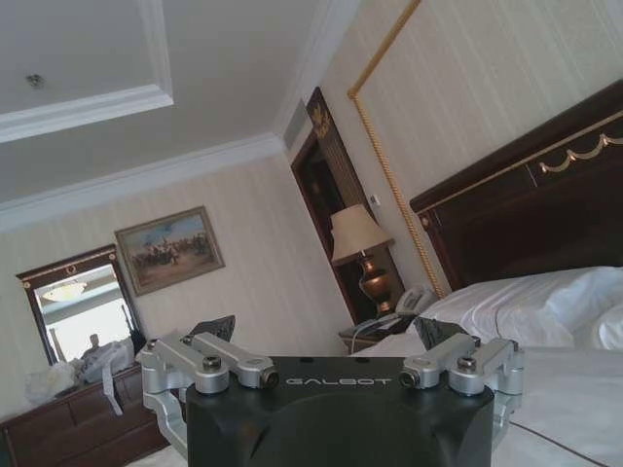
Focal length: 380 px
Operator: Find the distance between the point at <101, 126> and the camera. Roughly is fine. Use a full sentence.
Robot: The point at <101, 126> is at a depth of 266 centimetres.
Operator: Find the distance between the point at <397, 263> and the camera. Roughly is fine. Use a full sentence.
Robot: The point at <397, 263> is at a depth of 264 centimetres.
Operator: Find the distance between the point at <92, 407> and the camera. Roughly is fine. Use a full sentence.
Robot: The point at <92, 407> is at a depth of 264 centimetres.
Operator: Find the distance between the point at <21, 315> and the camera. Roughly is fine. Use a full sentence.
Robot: The point at <21, 315> is at a depth of 307 centimetres.
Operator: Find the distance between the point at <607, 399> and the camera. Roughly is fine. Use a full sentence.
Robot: The point at <607, 399> is at a depth of 56 centimetres.
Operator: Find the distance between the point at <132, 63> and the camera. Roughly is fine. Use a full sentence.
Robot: The point at <132, 63> is at a depth of 237 centimetres.
